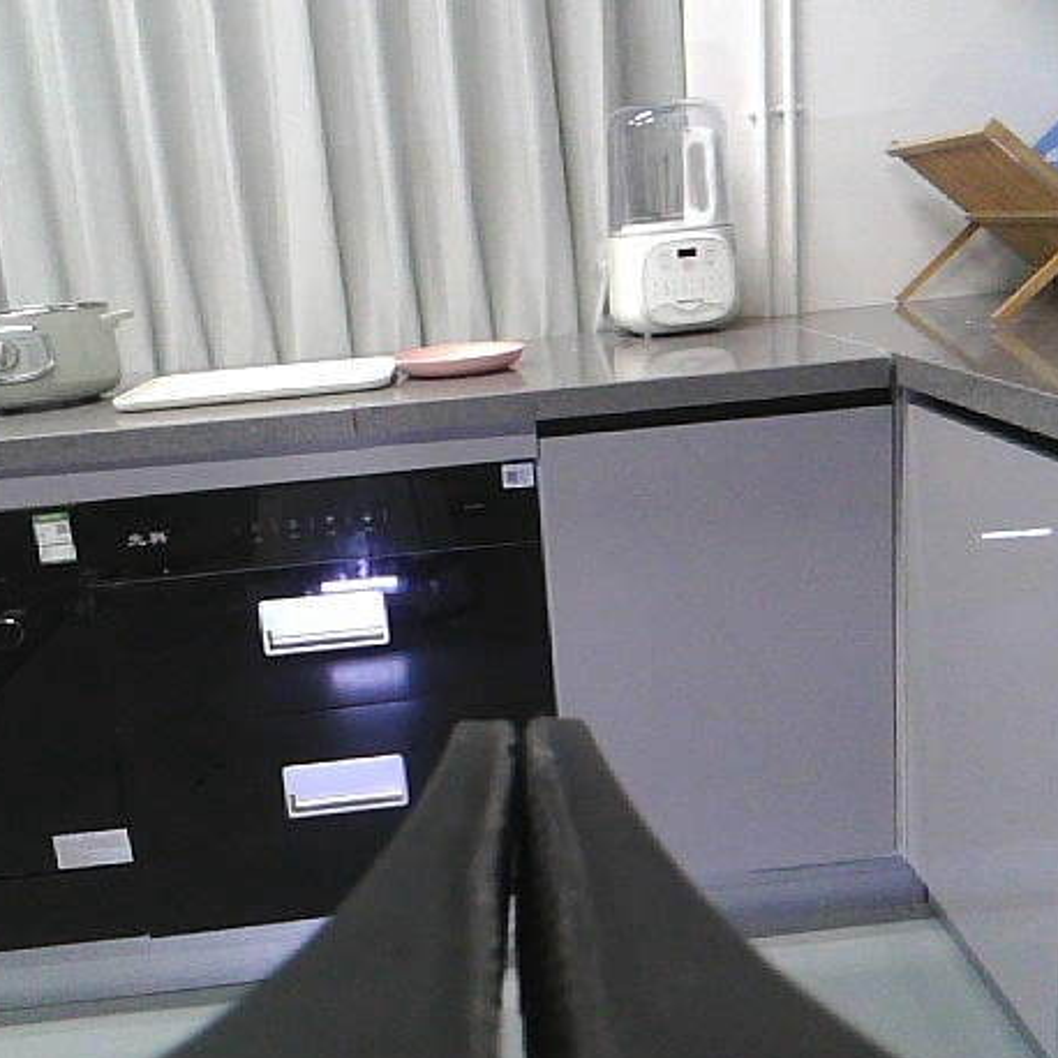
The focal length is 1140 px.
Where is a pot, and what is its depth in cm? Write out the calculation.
Position in the image: (38, 356)
Opposite edges: (20, 307), (31, 408)
Size in pixels = sqrt((31 - 20)**2 + (408 - 307)**2) = 102 px
Physical size ~ 13.9 cm
Distance = focal length * physical size / size in pixels = 1140 * 13.9 / 102 = 155.4 cm
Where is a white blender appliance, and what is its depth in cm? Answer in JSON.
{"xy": [673, 271], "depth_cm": 182.0}
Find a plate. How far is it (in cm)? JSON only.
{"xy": [453, 359], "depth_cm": 159.0}
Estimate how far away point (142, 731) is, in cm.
152.6
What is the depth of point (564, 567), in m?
1.500
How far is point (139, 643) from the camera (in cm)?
149.4
